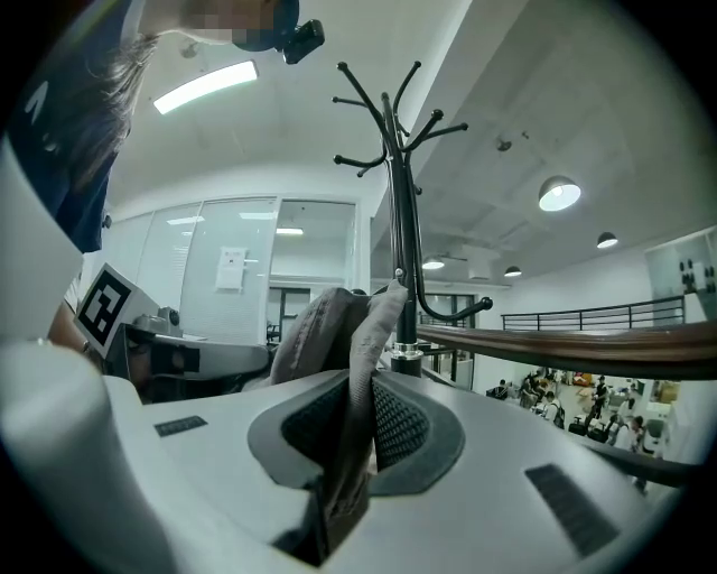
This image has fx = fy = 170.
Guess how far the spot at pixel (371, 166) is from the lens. 328mm.
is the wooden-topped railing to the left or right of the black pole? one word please right
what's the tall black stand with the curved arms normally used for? it's normally used for hanging up coats, hats and bags.
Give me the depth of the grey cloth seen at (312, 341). 115mm.
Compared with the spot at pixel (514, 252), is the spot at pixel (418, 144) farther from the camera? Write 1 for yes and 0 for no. 0
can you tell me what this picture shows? a fisheye view from a gripper holding a grey cloth in front of a black coat rack, with a person at the left and people on a lower floor at the right.
